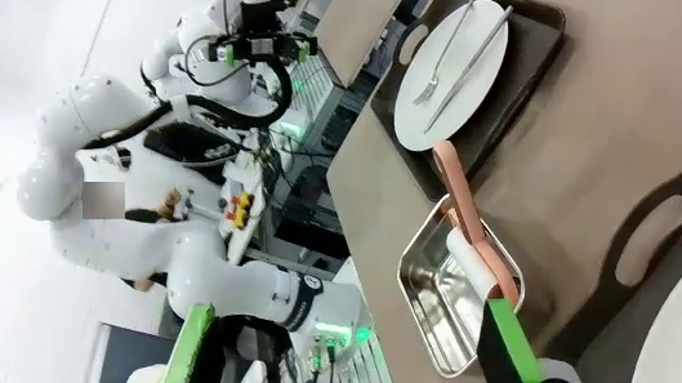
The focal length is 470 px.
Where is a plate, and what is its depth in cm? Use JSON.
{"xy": [413, 116], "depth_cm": 74.7}
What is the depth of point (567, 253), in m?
0.41
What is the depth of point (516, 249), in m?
0.47
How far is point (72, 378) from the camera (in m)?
2.69
